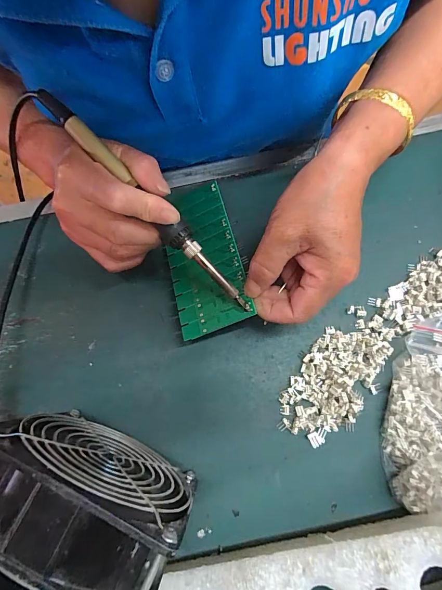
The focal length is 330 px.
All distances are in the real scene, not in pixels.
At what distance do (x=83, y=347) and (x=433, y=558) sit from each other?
0.287 metres

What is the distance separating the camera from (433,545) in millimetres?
198

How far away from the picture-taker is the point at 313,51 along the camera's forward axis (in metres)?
0.207

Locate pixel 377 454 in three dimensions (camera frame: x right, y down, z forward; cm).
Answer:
(12.5, 12.7, 26.3)

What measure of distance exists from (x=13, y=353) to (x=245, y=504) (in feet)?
0.757

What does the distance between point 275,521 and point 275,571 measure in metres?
0.044

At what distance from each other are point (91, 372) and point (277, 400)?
160 mm

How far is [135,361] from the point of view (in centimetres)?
28.6

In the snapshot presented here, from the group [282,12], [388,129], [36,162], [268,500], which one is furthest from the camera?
[36,162]

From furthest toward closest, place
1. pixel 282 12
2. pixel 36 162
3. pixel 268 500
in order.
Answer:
pixel 36 162 > pixel 268 500 > pixel 282 12

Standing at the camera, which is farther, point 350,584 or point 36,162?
point 36,162

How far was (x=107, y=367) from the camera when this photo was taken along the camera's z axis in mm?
284

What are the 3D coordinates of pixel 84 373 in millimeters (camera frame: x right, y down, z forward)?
(-116, 67, 281)

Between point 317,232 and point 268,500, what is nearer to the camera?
point 317,232

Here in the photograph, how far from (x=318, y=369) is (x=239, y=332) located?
0.073 metres

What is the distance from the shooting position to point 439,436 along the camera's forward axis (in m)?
0.255

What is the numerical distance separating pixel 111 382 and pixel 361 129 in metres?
0.265

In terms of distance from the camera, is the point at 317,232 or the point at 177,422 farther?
the point at 177,422

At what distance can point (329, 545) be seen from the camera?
0.690 feet

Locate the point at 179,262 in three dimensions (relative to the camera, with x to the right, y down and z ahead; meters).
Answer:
(-0.037, -0.029, 0.292)

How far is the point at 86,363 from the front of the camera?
28.4cm

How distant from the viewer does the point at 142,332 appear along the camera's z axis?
0.961 feet

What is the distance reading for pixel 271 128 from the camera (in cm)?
27.2
